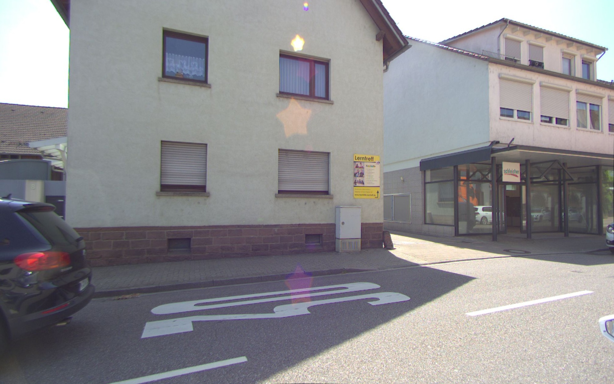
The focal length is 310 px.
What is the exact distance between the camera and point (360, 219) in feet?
34.2

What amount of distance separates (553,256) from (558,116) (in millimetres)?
8285

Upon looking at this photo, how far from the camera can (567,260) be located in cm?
821

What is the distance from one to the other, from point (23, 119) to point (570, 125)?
121ft

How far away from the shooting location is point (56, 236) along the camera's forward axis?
3.18m

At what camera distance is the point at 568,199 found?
16.3 metres

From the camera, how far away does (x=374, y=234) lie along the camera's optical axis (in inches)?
417

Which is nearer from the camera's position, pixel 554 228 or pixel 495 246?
pixel 495 246

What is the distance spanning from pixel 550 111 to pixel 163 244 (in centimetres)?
1602

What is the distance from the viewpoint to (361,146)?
10481 mm

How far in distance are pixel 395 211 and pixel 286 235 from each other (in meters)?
10.2

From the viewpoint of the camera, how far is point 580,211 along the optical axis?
1558 cm

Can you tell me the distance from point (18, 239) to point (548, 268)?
9.37 meters

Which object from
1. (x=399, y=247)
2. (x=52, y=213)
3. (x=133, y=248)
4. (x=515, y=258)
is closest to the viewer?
(x=52, y=213)

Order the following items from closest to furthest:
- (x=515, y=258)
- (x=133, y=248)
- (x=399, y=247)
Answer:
(x=133, y=248), (x=515, y=258), (x=399, y=247)

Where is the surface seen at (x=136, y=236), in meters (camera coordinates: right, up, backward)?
(-4.41, -1.04, -8.05)

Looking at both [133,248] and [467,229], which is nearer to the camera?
[133,248]

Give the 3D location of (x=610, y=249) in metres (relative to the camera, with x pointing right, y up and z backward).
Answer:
(10.23, -1.81, -10.71)

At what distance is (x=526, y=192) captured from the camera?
13.4 metres

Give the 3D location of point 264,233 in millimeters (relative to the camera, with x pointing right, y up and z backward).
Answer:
(-1324, -1112, -9233)

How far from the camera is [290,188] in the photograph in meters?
9.76

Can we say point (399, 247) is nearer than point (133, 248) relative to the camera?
No

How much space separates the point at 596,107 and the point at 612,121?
133 centimetres
